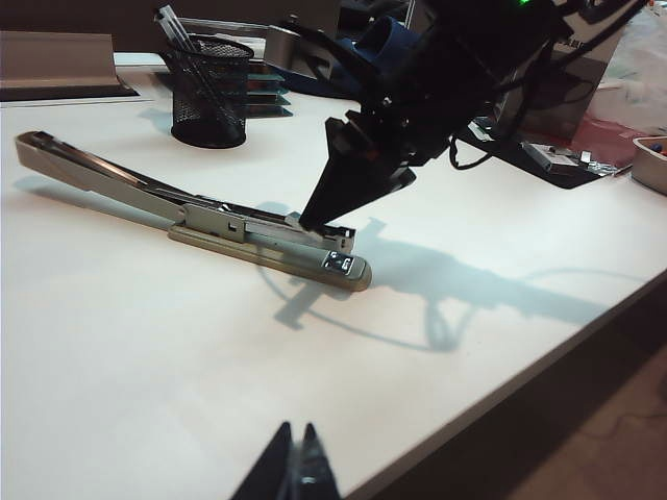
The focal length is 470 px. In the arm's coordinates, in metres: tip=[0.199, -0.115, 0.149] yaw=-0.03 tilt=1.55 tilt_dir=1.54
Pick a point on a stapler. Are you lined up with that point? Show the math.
Stapler: pixel (210, 218)
Going straight down, the gripper lands: below the image
Offset right in the image ~ -0.087 m
Offset up in the image ~ 0.266 m
Image right, in the arm's axes = (cos(yaw), sin(yaw)) = (cos(-0.03), sin(-0.03)) = (1.000, -0.030)
Image up, in the arm's axes = (-sin(yaw), cos(yaw)) = (0.030, 1.000)
Move = offset right * image right + offset up * image up = -0.087 * (1.000, -0.030) + 0.266 * (0.030, 1.000) = (-0.079, 0.269) m
New position = tip + move = (0.199, -0.115) + (-0.079, 0.269) = (0.120, 0.154) m
Distance to move = sqrt((-0.079)**2 + 0.269**2) = 0.280 m
Lined up (within 0.02 m)? 0.280 >= 0.02, so no
